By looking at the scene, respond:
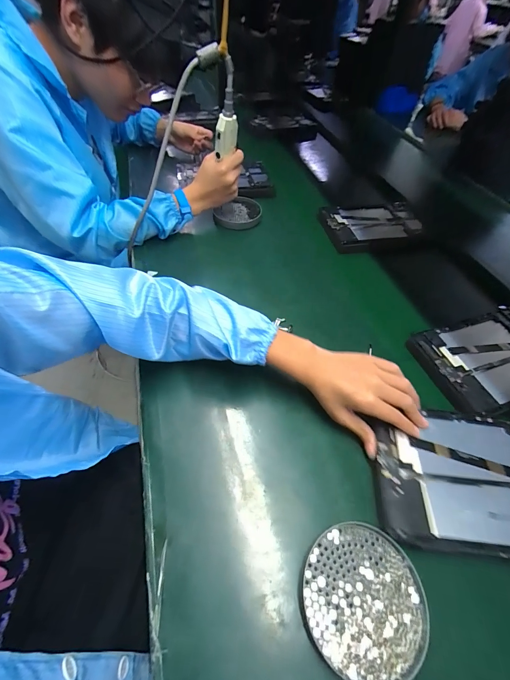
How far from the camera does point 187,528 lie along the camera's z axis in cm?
32.4

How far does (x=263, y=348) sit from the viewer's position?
1.238 ft

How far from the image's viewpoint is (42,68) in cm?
51.1

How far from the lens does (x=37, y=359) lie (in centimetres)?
30.2

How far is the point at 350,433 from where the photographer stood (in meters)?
0.387

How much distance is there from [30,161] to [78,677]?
2.220 ft

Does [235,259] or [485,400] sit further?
[235,259]

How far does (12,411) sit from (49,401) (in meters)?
0.039

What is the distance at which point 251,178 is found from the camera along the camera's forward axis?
78.6 centimetres

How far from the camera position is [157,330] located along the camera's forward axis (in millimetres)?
372

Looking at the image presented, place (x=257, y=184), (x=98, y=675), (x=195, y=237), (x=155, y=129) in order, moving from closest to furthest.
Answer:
(x=98, y=675) < (x=195, y=237) < (x=257, y=184) < (x=155, y=129)

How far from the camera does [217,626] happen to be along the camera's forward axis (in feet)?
0.922

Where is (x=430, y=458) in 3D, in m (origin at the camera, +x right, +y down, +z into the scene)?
(0.213, 0.141, 0.361)

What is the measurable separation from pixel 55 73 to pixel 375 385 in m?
0.758

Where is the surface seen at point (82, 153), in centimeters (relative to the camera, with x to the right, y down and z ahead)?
(-35.5, -38.6, 59.8)

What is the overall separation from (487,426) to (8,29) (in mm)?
967

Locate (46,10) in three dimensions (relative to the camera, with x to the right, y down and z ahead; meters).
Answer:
(-0.364, -0.577, 0.498)

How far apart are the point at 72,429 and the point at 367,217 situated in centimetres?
74.3

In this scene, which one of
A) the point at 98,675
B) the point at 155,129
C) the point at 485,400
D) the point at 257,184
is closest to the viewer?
the point at 98,675

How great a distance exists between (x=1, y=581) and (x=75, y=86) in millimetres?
791

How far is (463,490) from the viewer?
34.0cm

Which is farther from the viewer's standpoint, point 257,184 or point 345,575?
point 257,184

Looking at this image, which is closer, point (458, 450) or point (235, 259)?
point (458, 450)
